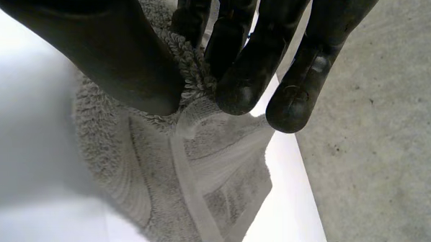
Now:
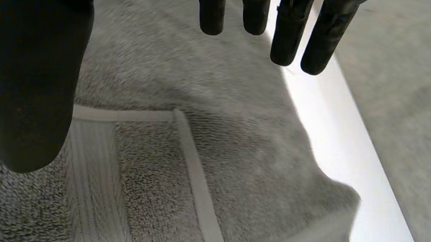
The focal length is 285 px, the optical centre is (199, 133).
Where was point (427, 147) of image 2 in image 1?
[325, 107]
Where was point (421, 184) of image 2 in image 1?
[318, 137]
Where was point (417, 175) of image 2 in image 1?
[317, 130]
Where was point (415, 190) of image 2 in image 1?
[314, 143]
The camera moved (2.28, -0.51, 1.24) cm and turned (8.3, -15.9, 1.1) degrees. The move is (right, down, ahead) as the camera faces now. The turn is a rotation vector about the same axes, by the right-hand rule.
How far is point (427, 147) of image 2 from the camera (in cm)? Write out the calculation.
In image 1: (325, 107)
Lens distortion: small
Without the rotation = (325, 107) rotated by (-8.3, 15.9, -1.1) degrees = (435, 144)
Parallax in x = 435 - 427 = 8 px, too small to triangulate
Depth by eye ≈ 51.2 cm
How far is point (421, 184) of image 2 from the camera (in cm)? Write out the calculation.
In image 1: (318, 137)
Lens distortion: small
Without the rotation = (318, 137) rotated by (-8.3, 15.9, -1.1) degrees = (429, 180)
Parallax in x = 429 - 421 = 8 px, too small to triangulate
Depth by eye ≈ 51.1 cm
